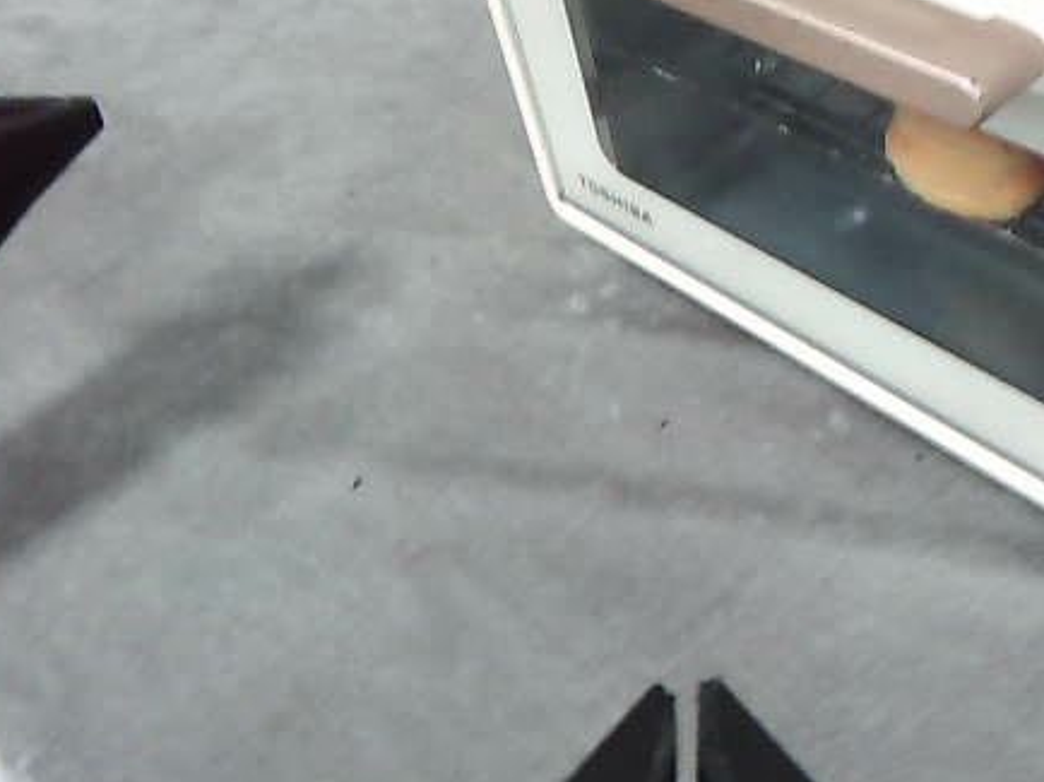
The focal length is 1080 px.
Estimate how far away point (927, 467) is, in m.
0.397
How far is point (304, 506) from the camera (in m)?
0.420
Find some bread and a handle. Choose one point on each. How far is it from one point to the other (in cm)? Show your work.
Bread: pixel (963, 172), depth ~ 31.6 cm
Handle: pixel (941, 63), depth ~ 23.0 cm
Difference in the image plane ~ 2.7 cm
Depth difference = 31.6 - 23.0 = 8.6 cm
Distance = sqrt(difference in the image plane**2 + depth difference**2) = sqrt(2.7**2 + 8.6**2) = 9.0 cm
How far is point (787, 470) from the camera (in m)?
0.403
